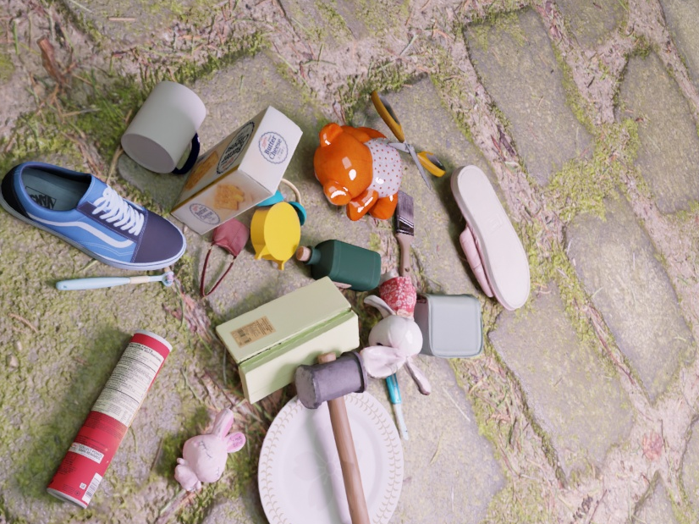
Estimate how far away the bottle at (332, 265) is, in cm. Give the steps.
Edges: (295, 252), (380, 277)
Physical size parallel to the image plane ~ 13.5 cm
Apparent size = sqrt((380 - 295)**2 + (277 - 252)**2) = 89 px
Focal length ~ 780 px
Distance from the camera = focal length * physical size / apparent size = 780 * 13.5 / 89 = 118.3 cm
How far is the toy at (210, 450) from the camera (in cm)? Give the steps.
Edges: (180, 485), (242, 433)
Physical size parallel to the image plane ~ 10.5 cm
Apparent size = sqrt((242 - 180)**2 + (485 - 433)**2) = 81 px
Distance from the camera = focal length * physical size / apparent size = 780 * 10.5 / 81 = 101.1 cm
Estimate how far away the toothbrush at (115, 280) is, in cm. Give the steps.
Edges: (56, 288), (174, 278)
Physical size parallel to the image plane ~ 15.2 cm
Apparent size = sqrt((174 - 56)**2 + (288 - 278)**2) = 118 px
Distance from the camera = focal length * physical size / apparent size = 780 * 15.2 / 118 = 100.5 cm
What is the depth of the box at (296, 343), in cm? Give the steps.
Edges: (238, 370), (356, 315)
Physical size parallel to the image plane ~ 18.3 cm
Apparent size = sqrt((356 - 238)**2 + (370 - 315)**2) = 130 px
Distance from the camera = focal length * physical size / apparent size = 780 * 18.3 / 130 = 109.8 cm
